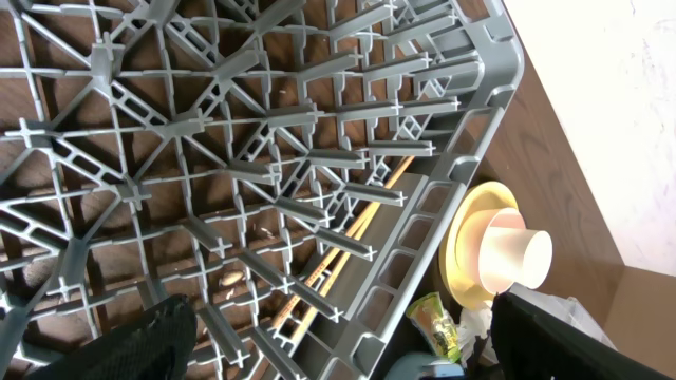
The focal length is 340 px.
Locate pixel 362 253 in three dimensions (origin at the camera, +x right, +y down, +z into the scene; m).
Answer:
(0.018, 0.049, 0.272)

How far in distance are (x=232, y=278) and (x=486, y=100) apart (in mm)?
312

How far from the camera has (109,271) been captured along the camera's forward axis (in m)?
0.247

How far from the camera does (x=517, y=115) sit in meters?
0.549

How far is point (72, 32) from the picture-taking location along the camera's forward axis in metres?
0.215

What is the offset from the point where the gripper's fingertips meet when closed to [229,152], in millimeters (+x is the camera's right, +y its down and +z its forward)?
(-88, -65, 180)

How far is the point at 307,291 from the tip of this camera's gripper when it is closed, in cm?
20.6

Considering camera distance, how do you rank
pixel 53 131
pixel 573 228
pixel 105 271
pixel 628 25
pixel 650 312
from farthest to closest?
pixel 650 312, pixel 573 228, pixel 628 25, pixel 105 271, pixel 53 131

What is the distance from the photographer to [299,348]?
0.335 m

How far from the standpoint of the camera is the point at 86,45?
0.220m

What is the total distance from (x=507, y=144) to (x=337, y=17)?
0.353m

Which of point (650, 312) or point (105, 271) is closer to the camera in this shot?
point (105, 271)

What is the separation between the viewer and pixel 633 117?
551 millimetres

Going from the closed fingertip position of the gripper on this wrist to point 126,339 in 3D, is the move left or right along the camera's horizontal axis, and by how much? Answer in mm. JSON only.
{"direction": "left", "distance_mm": 41}

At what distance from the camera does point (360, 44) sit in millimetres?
345

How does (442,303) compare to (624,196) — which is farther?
(624,196)

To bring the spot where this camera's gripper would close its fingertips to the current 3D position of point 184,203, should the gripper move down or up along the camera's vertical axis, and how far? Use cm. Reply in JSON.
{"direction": "up", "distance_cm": 2.4}

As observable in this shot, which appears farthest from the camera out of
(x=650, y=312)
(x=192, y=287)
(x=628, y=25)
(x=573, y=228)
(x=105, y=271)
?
(x=650, y=312)

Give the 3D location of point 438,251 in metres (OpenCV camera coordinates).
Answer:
(0.131, 0.080, 0.456)

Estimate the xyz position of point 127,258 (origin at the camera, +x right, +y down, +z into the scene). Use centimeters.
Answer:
(-15.8, 5.0, 25.3)

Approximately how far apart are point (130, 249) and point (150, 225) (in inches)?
0.87

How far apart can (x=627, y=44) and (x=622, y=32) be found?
22 mm

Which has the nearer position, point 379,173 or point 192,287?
point 192,287

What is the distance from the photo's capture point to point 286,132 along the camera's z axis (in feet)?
0.990

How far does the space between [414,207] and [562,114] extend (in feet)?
1.520

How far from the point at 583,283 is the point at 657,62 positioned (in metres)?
0.520

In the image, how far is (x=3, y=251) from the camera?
210 millimetres
